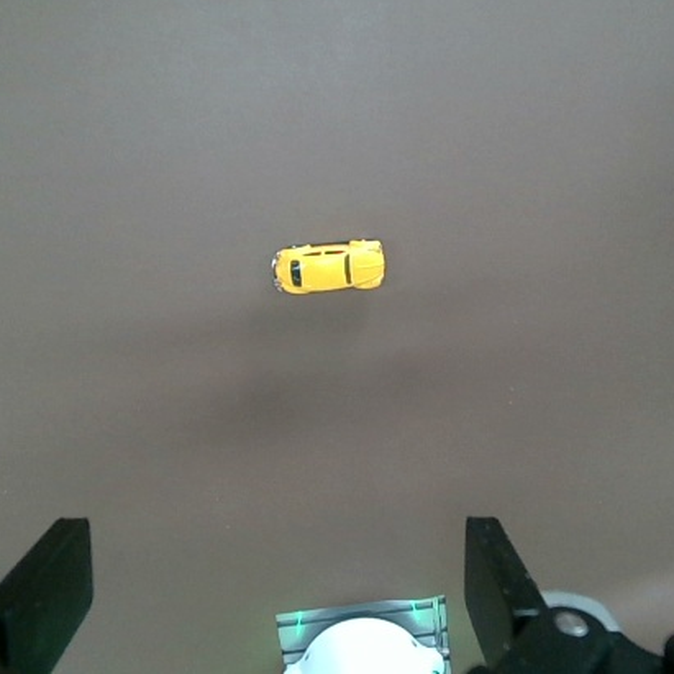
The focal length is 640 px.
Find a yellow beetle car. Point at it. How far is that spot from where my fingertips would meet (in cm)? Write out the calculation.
Where the fingertips would meet: pixel (280, 527), depth ~ 16.4 cm
Yellow beetle car: pixel (350, 263), depth ~ 60.5 cm
Ahead = object depth - fingertip depth = 60.5 - 16.4 = 44.1 cm
Right of the fingertips ~ 3.9 cm
Down from the fingertips ~ -8.5 cm
Total distance = sqrt(ahead**2 + right**2 + down**2) = sqrt(44.1**2 + 3.9**2 + (-8.5)**2) = 45.1 cm
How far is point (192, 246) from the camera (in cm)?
62.6
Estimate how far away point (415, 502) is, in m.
0.70
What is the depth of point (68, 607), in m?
0.14
